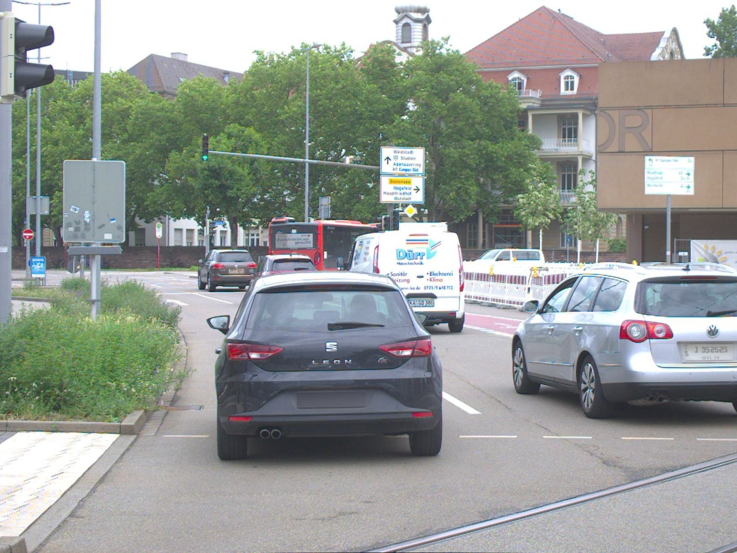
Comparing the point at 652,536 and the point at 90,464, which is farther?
the point at 90,464

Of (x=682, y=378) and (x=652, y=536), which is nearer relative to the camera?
(x=652, y=536)

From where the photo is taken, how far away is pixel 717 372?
14.0 meters

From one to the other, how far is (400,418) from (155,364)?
18.6 feet

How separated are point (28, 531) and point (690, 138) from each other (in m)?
42.4

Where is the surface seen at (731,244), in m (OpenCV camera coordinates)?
(11.37, -0.99, 49.31)

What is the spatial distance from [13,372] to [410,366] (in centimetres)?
568

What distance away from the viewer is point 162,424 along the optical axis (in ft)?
52.2

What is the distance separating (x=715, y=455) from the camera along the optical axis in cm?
1272

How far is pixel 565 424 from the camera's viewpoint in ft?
50.2

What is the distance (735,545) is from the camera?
874cm

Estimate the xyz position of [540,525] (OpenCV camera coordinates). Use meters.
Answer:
(1.02, 1.46, 9.35)

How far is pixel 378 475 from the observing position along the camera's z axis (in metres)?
11.6

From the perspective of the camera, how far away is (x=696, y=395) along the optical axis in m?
13.9

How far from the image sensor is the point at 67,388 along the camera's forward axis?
14865mm

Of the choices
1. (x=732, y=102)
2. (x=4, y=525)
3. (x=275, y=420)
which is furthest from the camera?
(x=732, y=102)

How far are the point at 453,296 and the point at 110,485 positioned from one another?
61.2 feet

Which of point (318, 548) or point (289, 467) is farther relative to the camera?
point (289, 467)

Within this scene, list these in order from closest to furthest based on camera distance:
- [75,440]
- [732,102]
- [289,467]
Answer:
1. [289,467]
2. [75,440]
3. [732,102]

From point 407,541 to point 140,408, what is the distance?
23.0 ft

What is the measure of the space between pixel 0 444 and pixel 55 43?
406cm

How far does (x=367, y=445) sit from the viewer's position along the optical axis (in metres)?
11.1

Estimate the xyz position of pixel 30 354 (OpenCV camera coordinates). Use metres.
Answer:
(-3.28, 0.75, 15.38)
